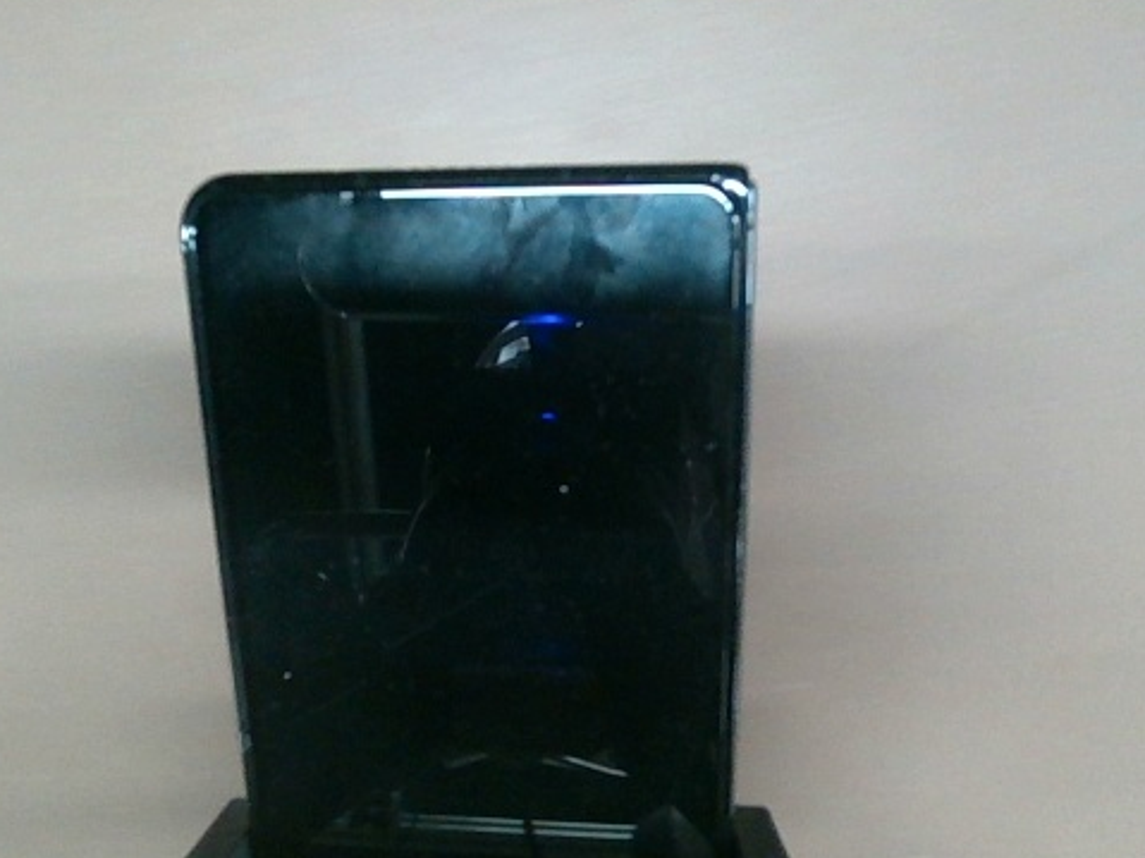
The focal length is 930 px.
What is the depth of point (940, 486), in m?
0.20
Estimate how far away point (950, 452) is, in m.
0.20
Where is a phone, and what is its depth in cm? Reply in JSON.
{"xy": [474, 378], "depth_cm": 11.8}
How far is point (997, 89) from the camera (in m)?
0.18
